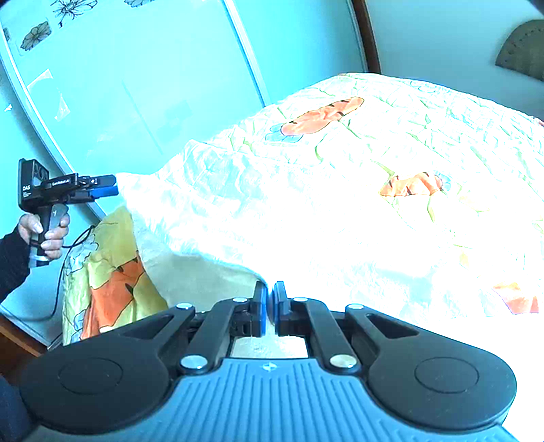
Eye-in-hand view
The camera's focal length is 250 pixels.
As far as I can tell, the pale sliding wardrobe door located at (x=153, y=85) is 66.5 centimetres from the camera.
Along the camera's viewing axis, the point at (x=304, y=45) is 92.8 centimetres out.
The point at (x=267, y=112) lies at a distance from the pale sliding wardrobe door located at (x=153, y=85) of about 43.5 centimetres.
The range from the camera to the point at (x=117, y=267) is 31.8 centimetres.
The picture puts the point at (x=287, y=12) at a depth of 80.2 centimetres.
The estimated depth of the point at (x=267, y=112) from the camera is 53.8 centimetres.
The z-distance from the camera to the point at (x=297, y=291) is 21.0 centimetres.
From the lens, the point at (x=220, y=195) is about 33.7 centimetres away.
